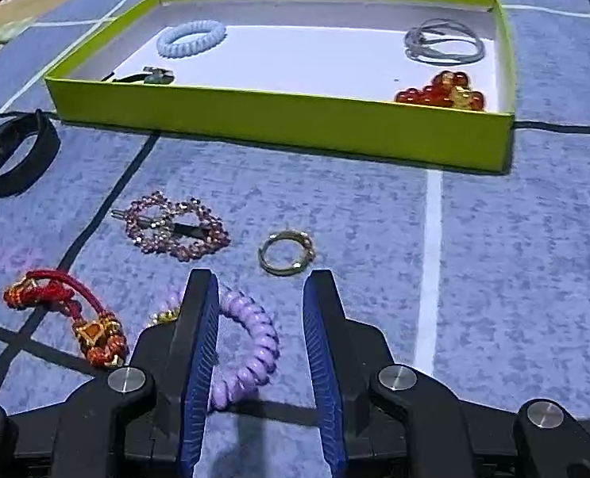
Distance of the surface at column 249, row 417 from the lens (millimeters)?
156
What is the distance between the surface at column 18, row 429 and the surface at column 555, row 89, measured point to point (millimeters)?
304
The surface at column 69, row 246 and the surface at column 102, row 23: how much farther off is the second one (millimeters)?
205
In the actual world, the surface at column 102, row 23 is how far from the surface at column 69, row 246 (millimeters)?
309
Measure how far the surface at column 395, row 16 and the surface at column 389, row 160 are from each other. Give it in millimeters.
149
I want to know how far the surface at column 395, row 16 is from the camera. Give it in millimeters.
320
